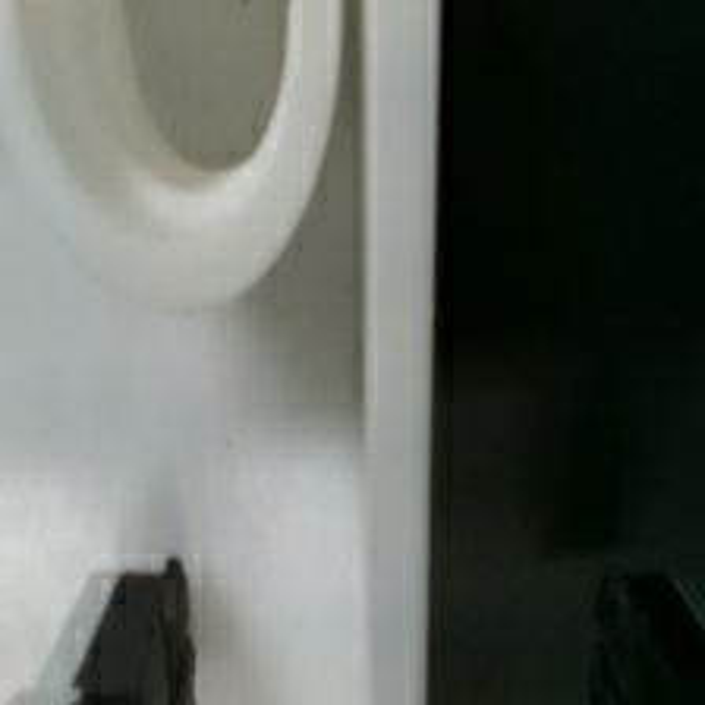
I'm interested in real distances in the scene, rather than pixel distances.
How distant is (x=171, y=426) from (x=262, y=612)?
0.025m

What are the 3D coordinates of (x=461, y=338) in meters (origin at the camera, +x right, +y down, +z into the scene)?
(0.017, -0.001, 0.084)

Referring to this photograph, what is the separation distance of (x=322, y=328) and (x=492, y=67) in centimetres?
3.5

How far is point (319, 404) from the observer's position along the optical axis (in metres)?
0.083

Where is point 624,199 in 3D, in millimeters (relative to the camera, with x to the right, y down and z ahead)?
(43, -13, 80)

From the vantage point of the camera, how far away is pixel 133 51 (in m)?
0.071

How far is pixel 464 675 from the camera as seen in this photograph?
9.7 centimetres

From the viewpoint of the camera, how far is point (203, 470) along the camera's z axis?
0.279 ft

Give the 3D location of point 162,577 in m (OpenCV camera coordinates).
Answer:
(-0.033, 0.022, 0.083)

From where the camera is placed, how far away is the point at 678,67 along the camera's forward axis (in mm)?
77

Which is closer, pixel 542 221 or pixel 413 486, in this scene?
pixel 413 486

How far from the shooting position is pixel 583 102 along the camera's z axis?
7.7cm

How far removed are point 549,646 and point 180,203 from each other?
8.2 centimetres

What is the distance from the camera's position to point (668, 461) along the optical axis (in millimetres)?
90

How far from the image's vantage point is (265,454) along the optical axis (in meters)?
0.085

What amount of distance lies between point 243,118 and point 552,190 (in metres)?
0.048

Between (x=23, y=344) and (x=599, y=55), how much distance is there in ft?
0.308

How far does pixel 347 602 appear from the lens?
0.298 feet

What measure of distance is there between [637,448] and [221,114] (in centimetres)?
7.7
